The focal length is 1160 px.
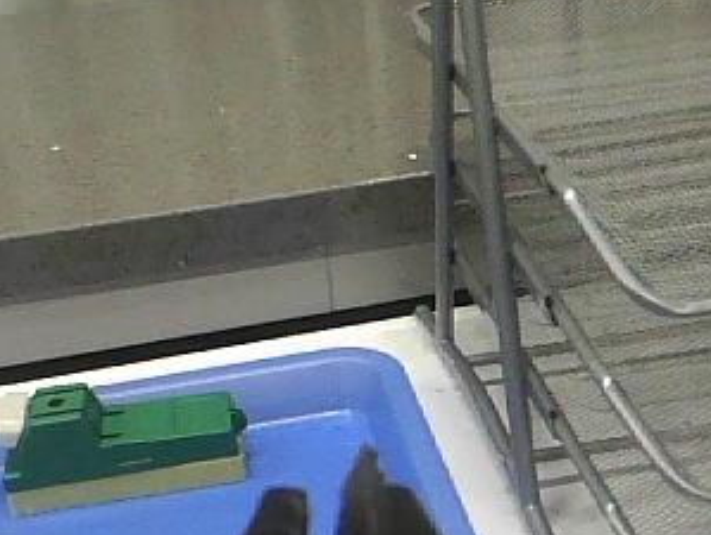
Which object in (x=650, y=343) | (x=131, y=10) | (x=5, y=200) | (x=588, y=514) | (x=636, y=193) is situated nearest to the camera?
(x=636, y=193)

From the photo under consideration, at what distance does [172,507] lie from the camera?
22.72 inches

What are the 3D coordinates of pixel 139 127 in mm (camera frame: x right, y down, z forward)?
(-158, -102, 851)

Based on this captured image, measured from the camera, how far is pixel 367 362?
639 mm

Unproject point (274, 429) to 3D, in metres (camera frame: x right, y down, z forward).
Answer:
(-0.044, 0.088, 0.634)

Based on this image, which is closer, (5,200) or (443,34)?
(443,34)

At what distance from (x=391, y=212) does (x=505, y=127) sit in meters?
0.236

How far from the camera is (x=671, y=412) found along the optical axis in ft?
1.951

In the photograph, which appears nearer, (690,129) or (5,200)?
(690,129)

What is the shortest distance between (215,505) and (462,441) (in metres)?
0.135

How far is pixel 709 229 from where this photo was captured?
457mm

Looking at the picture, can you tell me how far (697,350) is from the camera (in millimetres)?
647

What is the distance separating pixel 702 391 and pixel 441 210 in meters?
0.168

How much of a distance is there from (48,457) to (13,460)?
17 mm

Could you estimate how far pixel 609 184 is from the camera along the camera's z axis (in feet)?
1.677

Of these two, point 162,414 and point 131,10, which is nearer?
point 162,414

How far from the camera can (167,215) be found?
69.3 cm

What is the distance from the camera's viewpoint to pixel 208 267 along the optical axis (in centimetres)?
71.4

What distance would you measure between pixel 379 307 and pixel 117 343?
16.7 cm

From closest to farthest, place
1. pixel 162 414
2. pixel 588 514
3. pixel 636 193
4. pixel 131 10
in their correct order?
1. pixel 636 193
2. pixel 588 514
3. pixel 162 414
4. pixel 131 10

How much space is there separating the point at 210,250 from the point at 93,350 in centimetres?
9.9

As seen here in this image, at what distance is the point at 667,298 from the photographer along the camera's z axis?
1.339 feet

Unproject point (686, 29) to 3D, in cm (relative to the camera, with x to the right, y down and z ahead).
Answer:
(19.7, -14.2, 70.7)
